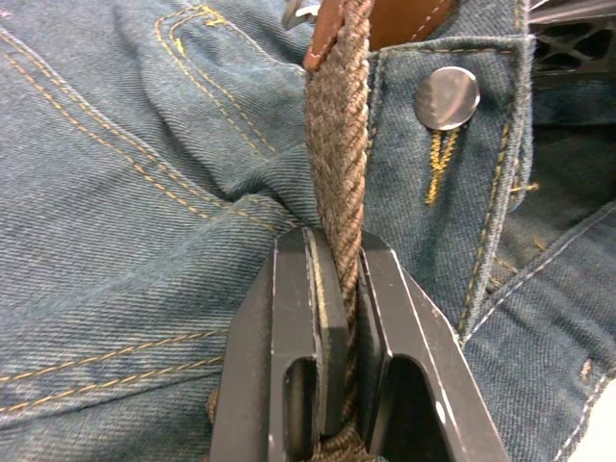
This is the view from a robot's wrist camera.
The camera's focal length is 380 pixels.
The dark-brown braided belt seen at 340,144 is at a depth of 0.072 m.
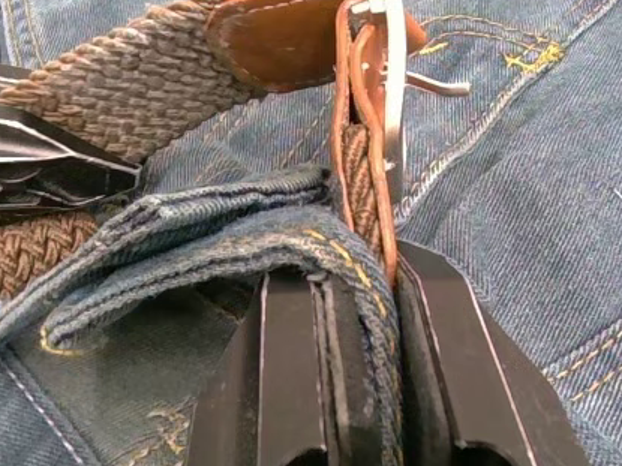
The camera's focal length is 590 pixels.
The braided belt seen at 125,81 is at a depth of 0.133 m.
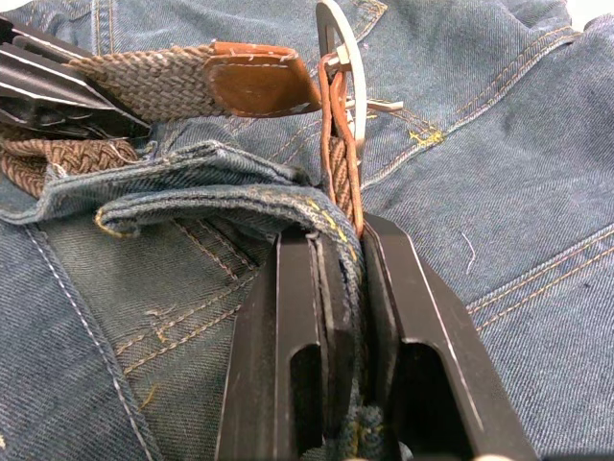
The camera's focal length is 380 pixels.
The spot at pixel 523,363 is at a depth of 0.108 m.
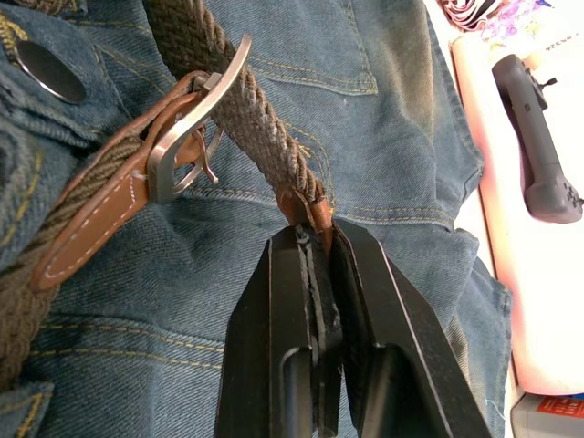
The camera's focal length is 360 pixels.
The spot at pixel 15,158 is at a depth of 0.061 m.
